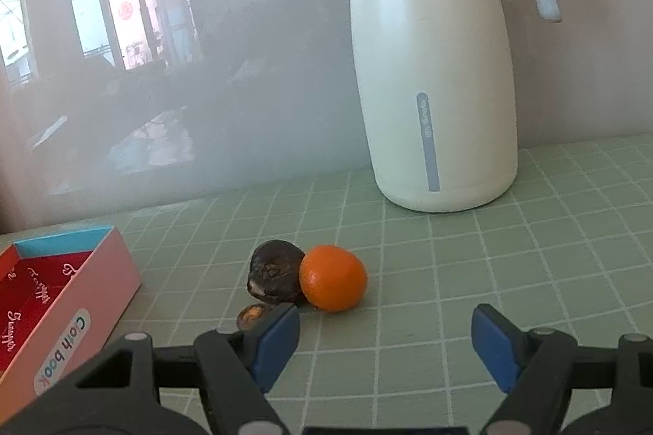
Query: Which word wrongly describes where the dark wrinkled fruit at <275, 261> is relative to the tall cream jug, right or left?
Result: right
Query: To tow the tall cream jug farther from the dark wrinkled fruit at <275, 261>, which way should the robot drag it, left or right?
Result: right
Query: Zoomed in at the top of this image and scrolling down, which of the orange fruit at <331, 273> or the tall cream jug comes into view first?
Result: the tall cream jug
